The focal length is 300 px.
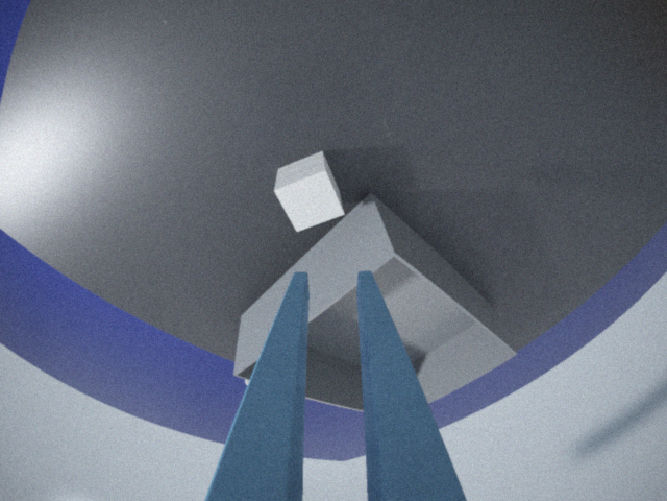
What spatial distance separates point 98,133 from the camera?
172 millimetres

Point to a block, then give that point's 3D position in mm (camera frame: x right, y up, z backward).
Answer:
[309,192], at (-16, 38, -191)

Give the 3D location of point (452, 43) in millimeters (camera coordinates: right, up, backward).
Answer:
(84, 146, -162)

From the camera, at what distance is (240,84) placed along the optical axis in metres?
0.172

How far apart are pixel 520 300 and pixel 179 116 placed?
0.449 meters

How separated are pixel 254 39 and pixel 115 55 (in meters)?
0.107

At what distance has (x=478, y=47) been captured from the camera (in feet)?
0.533

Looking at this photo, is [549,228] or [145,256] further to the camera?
[549,228]

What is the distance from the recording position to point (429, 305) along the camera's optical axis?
0.332 m

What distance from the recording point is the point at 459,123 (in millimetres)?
202

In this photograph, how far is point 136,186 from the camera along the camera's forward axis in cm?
20.8

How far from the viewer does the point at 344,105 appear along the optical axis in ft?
0.622

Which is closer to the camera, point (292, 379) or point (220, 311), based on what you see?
point (292, 379)

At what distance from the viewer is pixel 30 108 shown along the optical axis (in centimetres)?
13.9

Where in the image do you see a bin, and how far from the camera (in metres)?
[411,303], 0.326 metres

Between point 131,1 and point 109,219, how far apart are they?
191 millimetres

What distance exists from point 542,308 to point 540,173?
0.260 metres

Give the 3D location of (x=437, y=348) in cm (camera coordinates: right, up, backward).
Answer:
(15.2, -14.3, -40.0)

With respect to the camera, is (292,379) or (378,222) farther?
(378,222)
